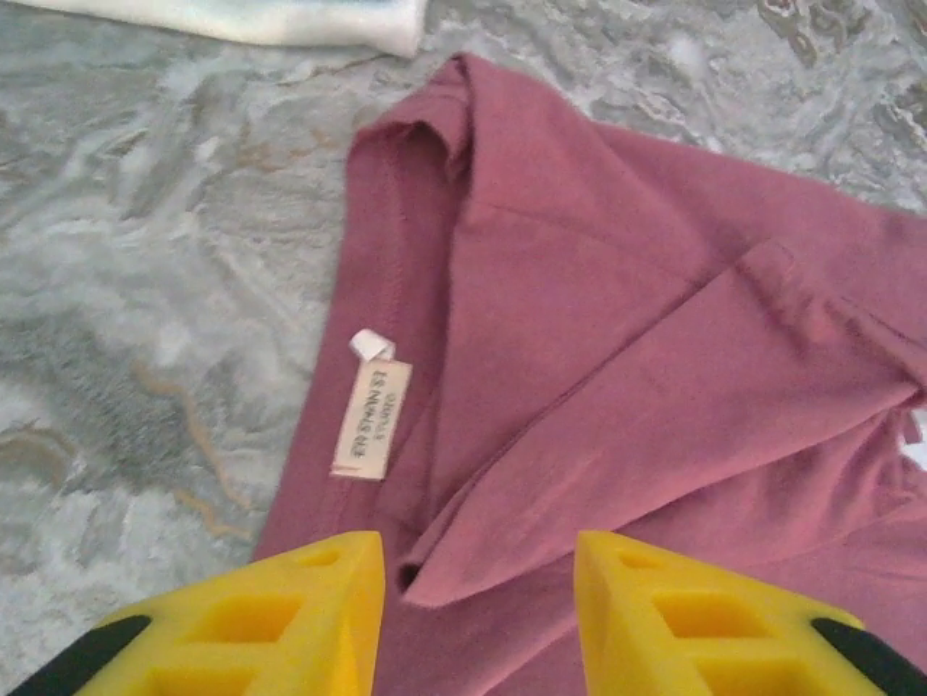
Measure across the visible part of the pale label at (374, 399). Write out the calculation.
Actual span ≈ 4.8 cm
Edge pixels: (362, 479), (384, 337)
Span in pixels = √((384 - 362)² + (479 - 337)²) = 144 px
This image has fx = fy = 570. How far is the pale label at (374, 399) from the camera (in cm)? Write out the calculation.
Depth = focal length · actual span / span in pixels = 570 · 4.8 / 144 = 19.0 cm
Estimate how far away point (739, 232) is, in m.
0.21
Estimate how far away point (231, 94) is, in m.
0.22
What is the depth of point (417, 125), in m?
0.21
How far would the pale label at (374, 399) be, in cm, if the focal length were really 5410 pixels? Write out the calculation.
Depth = focal length · actual span / span in pixels = 5410 · 4.8 / 144 = 180.3 cm
